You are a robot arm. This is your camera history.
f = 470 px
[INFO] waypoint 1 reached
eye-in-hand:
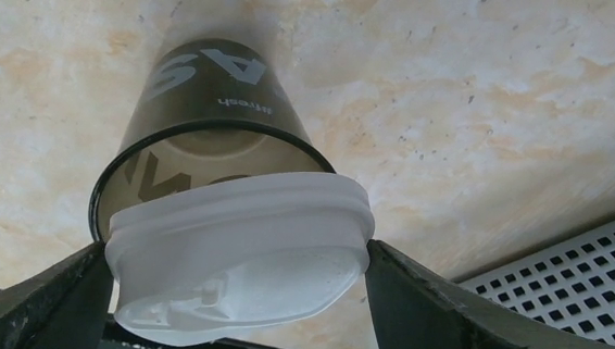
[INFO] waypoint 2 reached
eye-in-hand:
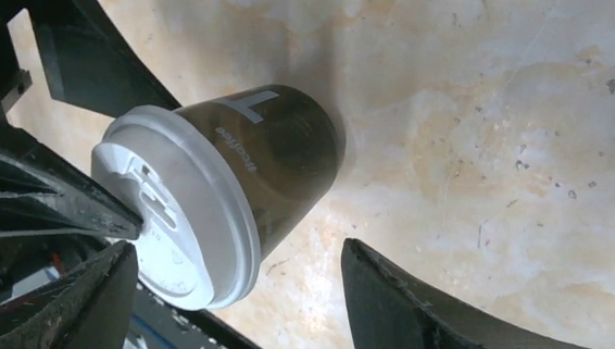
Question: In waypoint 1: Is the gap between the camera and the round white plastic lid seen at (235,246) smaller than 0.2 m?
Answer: yes

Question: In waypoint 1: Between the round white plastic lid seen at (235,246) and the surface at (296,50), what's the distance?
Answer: roughly 0.136 m

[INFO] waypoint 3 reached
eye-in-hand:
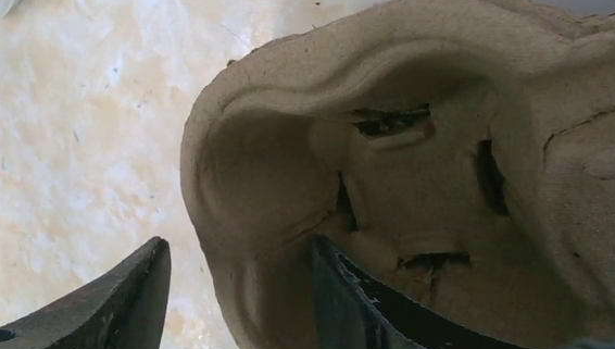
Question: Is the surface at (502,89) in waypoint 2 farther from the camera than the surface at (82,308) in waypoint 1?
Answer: yes

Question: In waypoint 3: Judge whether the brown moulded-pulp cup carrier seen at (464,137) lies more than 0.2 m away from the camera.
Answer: no

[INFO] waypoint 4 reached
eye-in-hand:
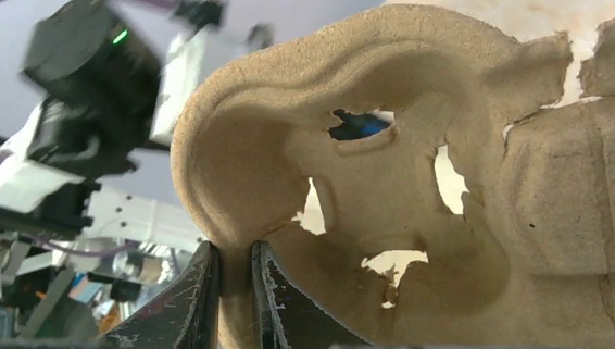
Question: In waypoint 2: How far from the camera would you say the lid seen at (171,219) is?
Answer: roughly 0.167 m

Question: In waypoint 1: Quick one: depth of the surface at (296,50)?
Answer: roughly 0.228 m

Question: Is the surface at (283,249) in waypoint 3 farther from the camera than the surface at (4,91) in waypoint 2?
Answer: no

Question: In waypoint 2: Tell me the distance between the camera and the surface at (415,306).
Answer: roughly 0.094 m

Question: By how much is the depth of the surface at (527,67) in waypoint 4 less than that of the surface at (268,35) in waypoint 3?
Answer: 0.091 m

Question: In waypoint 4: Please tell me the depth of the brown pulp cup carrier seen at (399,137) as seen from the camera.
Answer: roughly 0.151 m

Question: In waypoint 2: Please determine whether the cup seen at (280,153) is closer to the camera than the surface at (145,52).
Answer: yes

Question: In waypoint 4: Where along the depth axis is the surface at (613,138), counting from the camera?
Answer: roughly 0.109 m

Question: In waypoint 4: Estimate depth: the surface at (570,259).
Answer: roughly 0.116 m

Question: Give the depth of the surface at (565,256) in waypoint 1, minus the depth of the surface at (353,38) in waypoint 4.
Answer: 0.232 m

